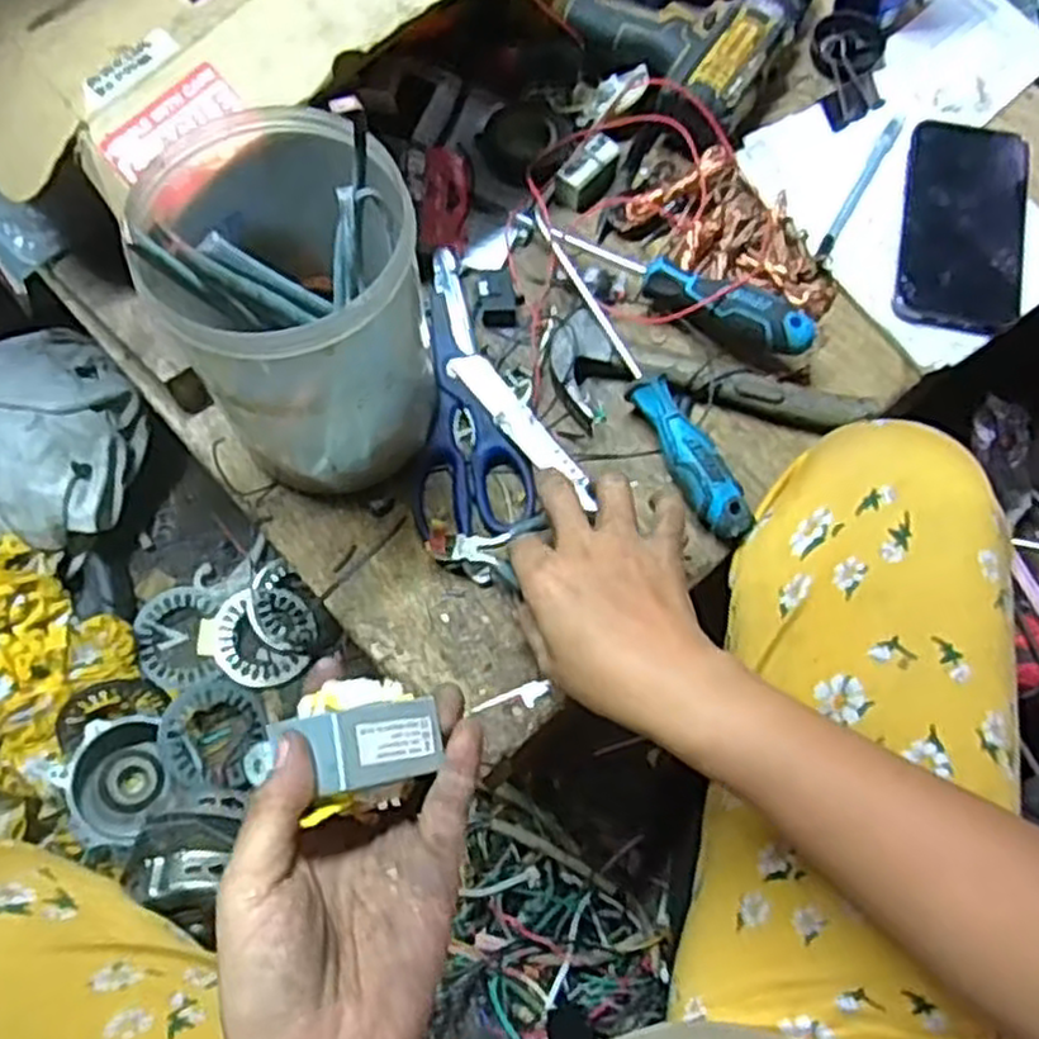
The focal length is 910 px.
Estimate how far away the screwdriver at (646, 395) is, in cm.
58.5
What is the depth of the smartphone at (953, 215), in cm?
62.5
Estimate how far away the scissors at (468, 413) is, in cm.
58.9
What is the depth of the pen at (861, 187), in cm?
64.4
